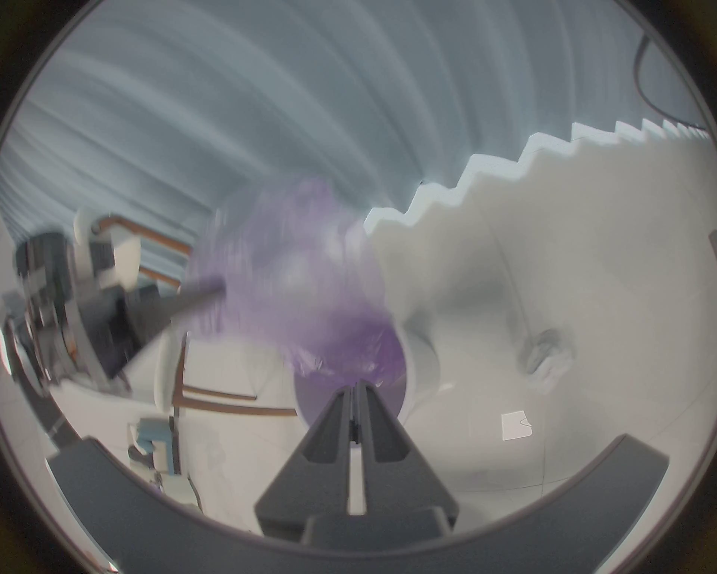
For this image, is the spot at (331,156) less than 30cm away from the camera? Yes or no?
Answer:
no
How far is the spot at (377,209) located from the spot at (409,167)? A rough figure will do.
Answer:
21cm
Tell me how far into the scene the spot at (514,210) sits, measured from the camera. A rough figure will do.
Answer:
36cm
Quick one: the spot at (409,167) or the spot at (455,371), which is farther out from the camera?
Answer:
the spot at (409,167)
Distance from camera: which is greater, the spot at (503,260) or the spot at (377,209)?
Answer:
the spot at (377,209)
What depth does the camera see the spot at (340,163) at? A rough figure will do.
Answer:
49cm
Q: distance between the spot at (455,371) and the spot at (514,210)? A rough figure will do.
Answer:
39cm
